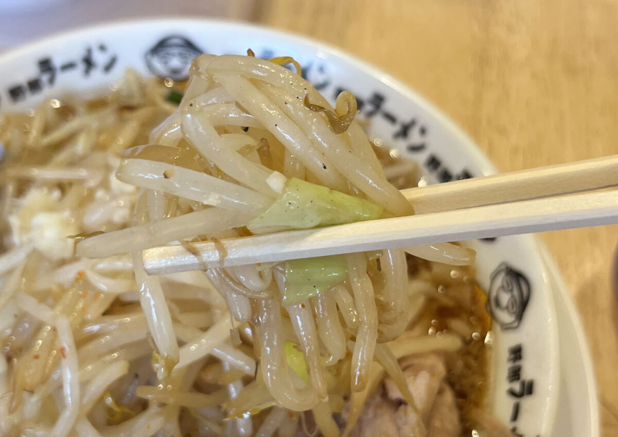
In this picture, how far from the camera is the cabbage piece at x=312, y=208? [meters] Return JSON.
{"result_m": 0.13}
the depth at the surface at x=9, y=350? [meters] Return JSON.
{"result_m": 0.19}
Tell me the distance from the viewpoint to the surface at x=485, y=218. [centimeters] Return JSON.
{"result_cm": 13}
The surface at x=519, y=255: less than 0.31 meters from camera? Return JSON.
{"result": true}
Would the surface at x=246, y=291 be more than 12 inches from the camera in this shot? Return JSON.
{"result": false}
